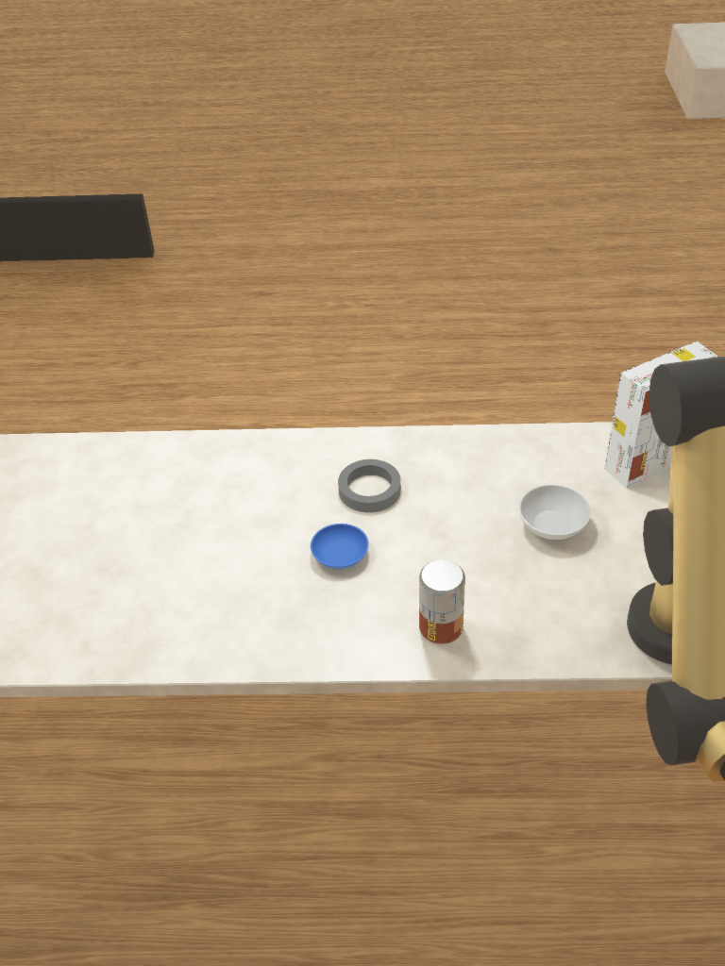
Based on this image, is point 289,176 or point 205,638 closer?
point 205,638

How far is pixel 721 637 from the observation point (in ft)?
4.261

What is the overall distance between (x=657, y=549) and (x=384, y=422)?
4.983 ft

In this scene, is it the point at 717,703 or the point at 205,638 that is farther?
the point at 205,638

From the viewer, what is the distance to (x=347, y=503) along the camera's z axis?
69.15 inches

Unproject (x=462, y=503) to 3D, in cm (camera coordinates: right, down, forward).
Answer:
(16.9, 3.4, 175.9)

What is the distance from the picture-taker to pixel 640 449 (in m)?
1.716

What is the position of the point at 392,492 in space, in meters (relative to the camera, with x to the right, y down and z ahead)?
(0.050, 0.017, 1.749)

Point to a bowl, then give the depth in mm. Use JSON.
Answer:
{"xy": [339, 545], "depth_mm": 1694}

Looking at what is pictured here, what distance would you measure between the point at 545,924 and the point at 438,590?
30.95 inches

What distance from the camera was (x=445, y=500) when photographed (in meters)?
1.765

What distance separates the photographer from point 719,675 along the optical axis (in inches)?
51.22

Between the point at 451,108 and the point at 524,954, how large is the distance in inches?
134.12

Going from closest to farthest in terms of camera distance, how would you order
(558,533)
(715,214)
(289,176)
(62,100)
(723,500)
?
(723,500)
(558,533)
(715,214)
(289,176)
(62,100)

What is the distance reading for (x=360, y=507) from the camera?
5.724 ft

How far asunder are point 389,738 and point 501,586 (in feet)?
2.172

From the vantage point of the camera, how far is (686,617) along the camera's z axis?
1.313 m

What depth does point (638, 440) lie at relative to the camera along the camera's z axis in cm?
169.5
